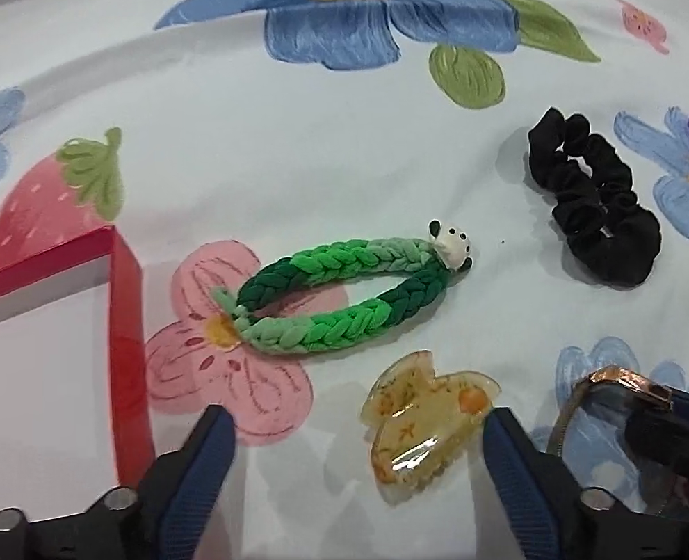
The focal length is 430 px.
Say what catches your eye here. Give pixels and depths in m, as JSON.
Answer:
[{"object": "red box", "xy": [128, 332], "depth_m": 0.143}]

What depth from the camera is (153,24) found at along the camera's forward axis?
0.817 feet

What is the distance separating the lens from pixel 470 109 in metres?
0.210

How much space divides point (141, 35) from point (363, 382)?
252 mm

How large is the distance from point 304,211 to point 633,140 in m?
0.210

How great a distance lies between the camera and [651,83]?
0.869 feet

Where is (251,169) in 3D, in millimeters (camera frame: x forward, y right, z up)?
(189, -43, 51)

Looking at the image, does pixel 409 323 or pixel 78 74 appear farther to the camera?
pixel 78 74

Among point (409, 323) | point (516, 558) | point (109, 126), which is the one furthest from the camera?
point (109, 126)

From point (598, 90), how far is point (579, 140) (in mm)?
115

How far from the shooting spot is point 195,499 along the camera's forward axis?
8.2 centimetres

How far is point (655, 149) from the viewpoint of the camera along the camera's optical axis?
0.214 m

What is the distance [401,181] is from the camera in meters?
0.183

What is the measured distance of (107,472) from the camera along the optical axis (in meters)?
0.128

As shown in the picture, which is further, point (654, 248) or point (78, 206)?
point (78, 206)

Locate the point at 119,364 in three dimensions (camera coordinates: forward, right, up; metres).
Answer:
(0.127, -0.075, -0.027)

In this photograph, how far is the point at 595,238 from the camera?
0.500 ft

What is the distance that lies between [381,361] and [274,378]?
3.8 centimetres
